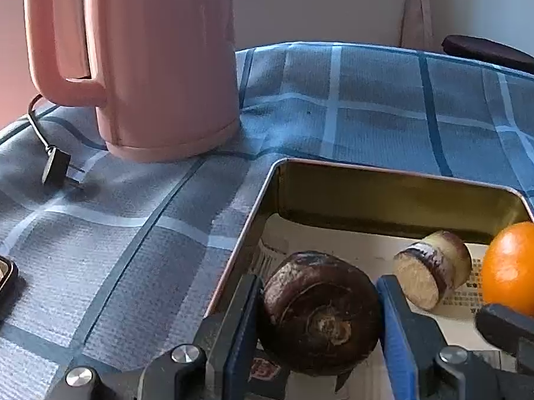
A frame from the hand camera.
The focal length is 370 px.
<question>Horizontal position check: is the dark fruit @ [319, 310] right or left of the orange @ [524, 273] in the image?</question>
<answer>Left</answer>
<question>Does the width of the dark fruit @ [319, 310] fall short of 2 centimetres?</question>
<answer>No</answer>
